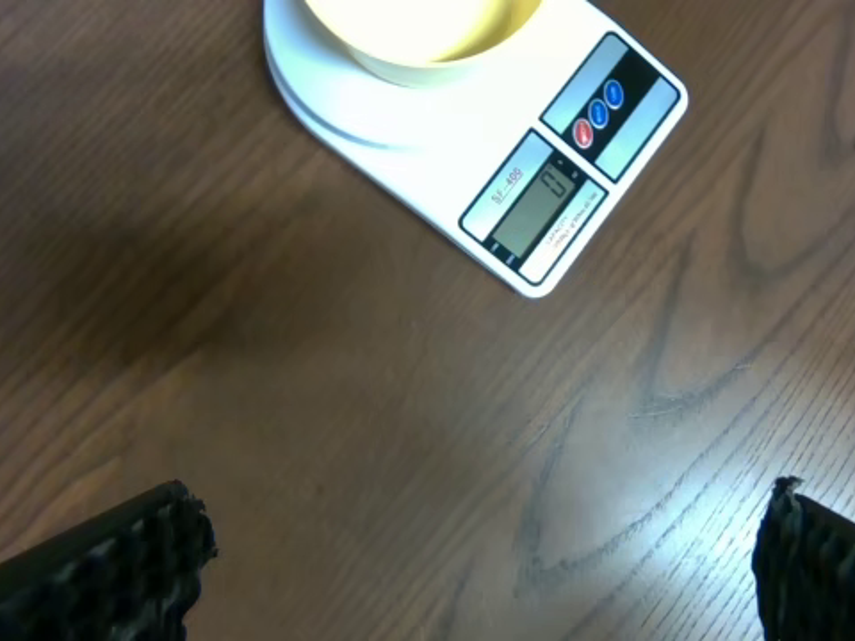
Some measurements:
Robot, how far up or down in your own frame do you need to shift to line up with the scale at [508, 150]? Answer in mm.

Up: 18 mm.

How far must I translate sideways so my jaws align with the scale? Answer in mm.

Right: 11 mm.

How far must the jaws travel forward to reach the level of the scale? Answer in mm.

245 mm.

